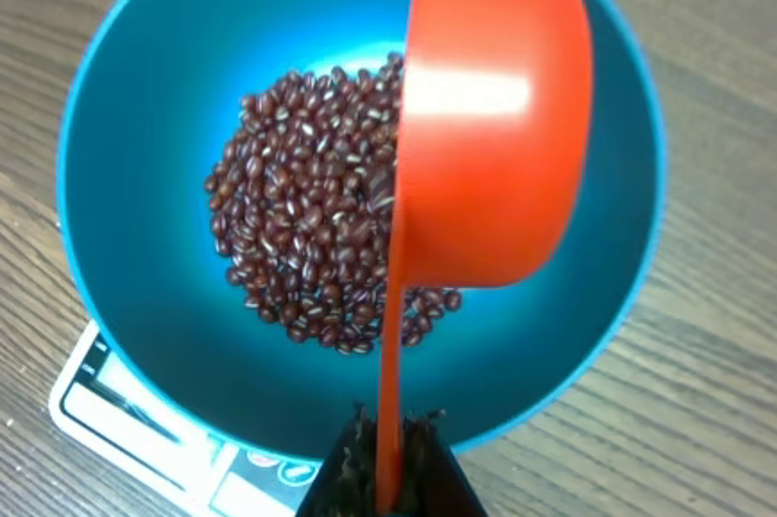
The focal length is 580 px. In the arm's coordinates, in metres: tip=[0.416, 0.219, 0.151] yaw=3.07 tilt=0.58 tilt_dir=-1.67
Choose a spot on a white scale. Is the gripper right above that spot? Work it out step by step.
White scale: pixel (240, 489)
Spot straight below the gripper: (401, 390)
Error right in the picture ≈ -0.062 m
Error up in the picture ≈ -0.044 m
Picture right, in the arm's axes = (cos(yaw), sin(yaw)) = (cos(3.07), sin(3.07)) = (-0.997, 0.072)
Picture up, in the arm's axes = (-sin(yaw), cos(yaw)) = (-0.072, -0.997)
Move = error right × picture right + error up × picture up = -0.062 × (-0.997, 0.072) + (-0.044) × (-0.072, -0.997) = (0.065, 0.039) m
New position = tip + move = (0.416, 0.219) + (0.065, 0.039) = (0.481, 0.258) m
Distance to move = √(0.065² + 0.039²) = 0.076 m
Lined up (within 0.02 m)? 0.076 ≥ 0.02, so no
